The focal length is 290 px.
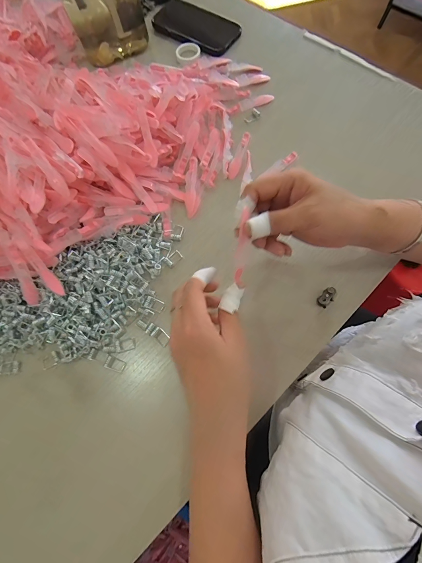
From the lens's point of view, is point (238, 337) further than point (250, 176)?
No

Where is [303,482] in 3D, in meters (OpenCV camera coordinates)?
(0.062, 0.136, 0.193)

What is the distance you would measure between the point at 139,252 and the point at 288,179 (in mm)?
195

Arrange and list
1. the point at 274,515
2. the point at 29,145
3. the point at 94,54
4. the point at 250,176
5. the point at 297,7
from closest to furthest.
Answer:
the point at 274,515 < the point at 29,145 < the point at 250,176 < the point at 94,54 < the point at 297,7

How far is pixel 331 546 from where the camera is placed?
0.522 feet

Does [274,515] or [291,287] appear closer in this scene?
[274,515]

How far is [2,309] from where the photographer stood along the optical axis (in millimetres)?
333

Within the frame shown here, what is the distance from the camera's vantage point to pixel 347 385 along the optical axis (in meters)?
0.22

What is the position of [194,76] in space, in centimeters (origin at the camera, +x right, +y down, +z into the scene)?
(-2.6, -32.3, 45.1)

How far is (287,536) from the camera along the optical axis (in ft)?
0.59

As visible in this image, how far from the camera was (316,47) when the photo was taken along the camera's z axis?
47.4 cm

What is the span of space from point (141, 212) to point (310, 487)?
0.32 meters

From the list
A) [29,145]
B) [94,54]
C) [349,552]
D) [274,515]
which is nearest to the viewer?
[349,552]

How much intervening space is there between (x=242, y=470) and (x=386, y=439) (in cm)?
11.2

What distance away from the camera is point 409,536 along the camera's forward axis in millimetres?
142

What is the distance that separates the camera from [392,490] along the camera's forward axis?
158 millimetres

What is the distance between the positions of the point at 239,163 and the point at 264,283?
0.584 feet

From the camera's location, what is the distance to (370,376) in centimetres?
22.0

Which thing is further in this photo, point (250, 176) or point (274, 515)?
point (250, 176)

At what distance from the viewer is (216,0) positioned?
491 millimetres

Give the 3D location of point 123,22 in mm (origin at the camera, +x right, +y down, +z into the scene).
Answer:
(-145, -431, 476)

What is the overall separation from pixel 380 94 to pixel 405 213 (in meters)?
0.30

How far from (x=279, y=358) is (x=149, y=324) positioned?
15.3cm
